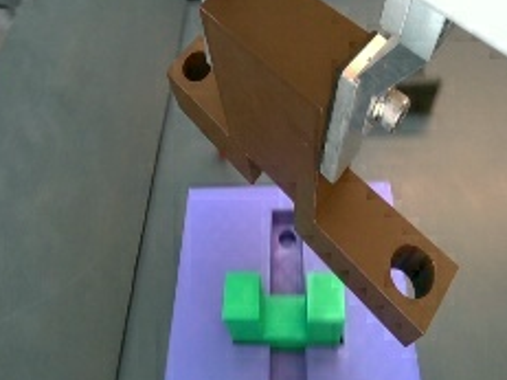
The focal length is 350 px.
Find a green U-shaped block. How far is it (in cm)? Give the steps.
Pixel: (253, 315)
Edges: (222, 310), (343, 310)
Size in the image = 343 - 222 = 121 px
Actual size ≈ 9.9 cm
Depth = focal length · actual size / size in the image = 350 · 9.9 / 121 = 28.6 cm
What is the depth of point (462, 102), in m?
0.483
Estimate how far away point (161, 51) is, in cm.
56.4
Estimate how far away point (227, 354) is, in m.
0.324
